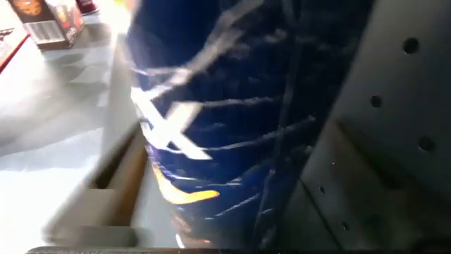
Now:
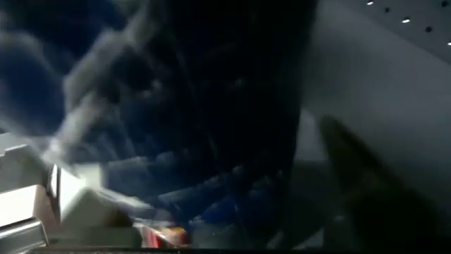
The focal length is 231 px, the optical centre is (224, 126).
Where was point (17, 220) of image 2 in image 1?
out of view
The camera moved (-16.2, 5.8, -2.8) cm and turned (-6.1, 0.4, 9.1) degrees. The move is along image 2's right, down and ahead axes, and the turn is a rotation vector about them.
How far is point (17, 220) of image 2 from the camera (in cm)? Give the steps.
Same point in image 1: out of view, so can't triangulate
Depth ≈ 29.5 cm
